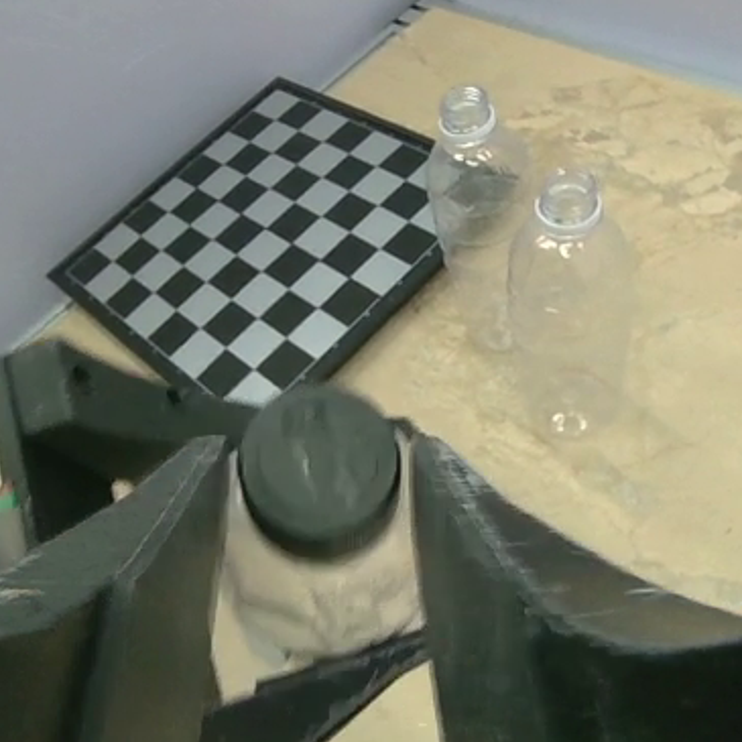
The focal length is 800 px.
**For a product photo, which of the black cap near (316, 456) or the bottle near (574, 259) would fit in the smaller light tent?**
The black cap

**If you need the shorter item, which of the bottle near (574, 259) or the black cap near (316, 456) should you not choose?**
The bottle

**Sliding the black cap near (316, 456) straight sideways in the image until it meets the bottle near (574, 259), which direction would it travel: left or right?**
Right

**If the picture were rotated 90 degrees to the left, would the bottle near (574, 259) sit above or below the black cap near (316, 456)?**
Above

**If this photo were rotated 180 degrees, which would then sit nearer the bottom edge, the black cap near (316, 456) or the bottle near (574, 259)?**
The bottle

**If a level laser beam moves downward across the image from its top, which of the bottle near (574, 259) or the black cap near (316, 456) does it cross first?**
The bottle

